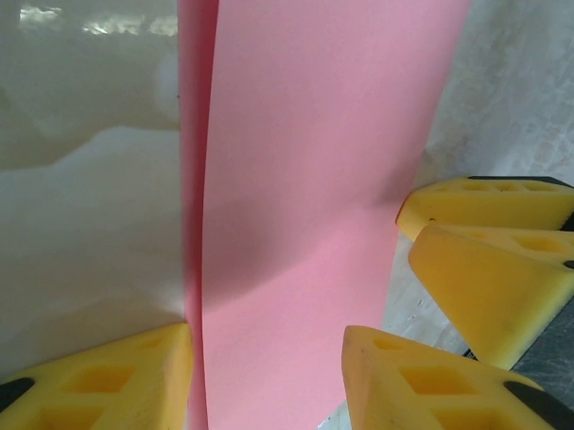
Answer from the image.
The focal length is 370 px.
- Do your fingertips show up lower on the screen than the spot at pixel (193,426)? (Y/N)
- N.
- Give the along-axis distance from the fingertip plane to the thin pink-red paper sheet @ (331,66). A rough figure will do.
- 24 millimeters.
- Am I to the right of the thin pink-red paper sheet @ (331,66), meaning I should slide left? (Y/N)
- N.
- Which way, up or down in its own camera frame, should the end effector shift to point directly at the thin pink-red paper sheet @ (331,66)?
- Up.
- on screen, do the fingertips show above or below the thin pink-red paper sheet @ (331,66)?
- Below.
